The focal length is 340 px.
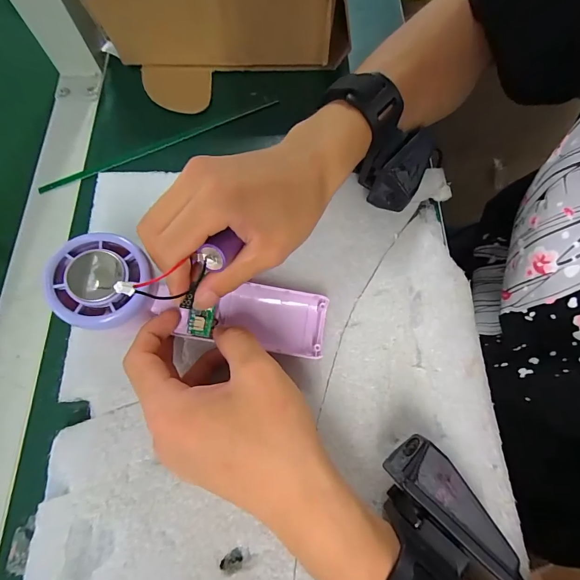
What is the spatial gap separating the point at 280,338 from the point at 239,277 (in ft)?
0.18

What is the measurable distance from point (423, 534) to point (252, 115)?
0.33 meters

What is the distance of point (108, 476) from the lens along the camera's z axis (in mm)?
206

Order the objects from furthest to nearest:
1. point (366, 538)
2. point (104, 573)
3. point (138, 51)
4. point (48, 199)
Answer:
point (138, 51) → point (48, 199) → point (104, 573) → point (366, 538)

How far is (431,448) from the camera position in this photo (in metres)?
0.18

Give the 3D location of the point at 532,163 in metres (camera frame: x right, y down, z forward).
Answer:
(0.570, -0.298, 0.802)

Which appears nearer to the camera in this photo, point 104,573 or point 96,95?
point 104,573

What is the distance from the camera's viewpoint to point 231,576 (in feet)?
0.63

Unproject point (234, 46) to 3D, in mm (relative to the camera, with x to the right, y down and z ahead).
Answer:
(-50, -223, 312)

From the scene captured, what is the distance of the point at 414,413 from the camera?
218 millimetres

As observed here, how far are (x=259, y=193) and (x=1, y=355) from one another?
22.0 cm

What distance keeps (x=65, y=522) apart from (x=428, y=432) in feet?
0.73

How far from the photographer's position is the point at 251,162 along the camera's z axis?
19.3 cm

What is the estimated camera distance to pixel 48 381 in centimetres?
23.9

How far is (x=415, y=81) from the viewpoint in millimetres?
256

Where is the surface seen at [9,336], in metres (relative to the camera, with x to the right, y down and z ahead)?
(-0.203, 0.034, 0.247)

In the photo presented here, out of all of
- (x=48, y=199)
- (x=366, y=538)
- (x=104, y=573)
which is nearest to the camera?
(x=366, y=538)

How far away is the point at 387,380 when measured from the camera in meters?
0.23

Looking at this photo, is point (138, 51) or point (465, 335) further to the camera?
point (138, 51)

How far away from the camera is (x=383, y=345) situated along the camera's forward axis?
0.765ft

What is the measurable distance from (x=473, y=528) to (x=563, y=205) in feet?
0.61

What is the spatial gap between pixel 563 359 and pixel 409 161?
166 millimetres

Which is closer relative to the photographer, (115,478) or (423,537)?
(423,537)
